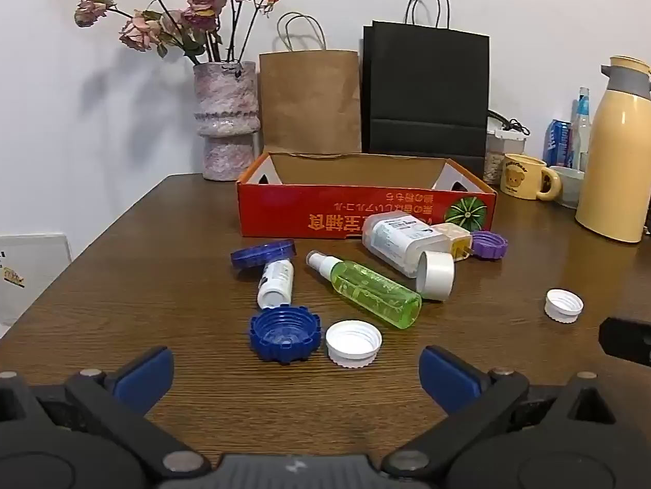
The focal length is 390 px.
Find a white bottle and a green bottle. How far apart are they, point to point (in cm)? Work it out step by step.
White bottle: at (277, 282), depth ≈ 32.8 cm
Green bottle: at (368, 289), depth ≈ 31.5 cm
Gap in the image plane ≈ 7.6 cm
Depth gap = 32.8 - 31.5 = 1.3 cm
Total distance = √(gap in the image plane² + depth gap²) = √(7.6² + 1.3²) = 7.7 cm
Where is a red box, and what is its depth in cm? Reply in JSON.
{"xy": [364, 211], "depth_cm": 45.9}
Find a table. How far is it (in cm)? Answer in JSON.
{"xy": [176, 240], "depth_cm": 48.7}
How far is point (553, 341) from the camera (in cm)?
27.9
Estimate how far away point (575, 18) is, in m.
0.668
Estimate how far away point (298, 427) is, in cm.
22.0
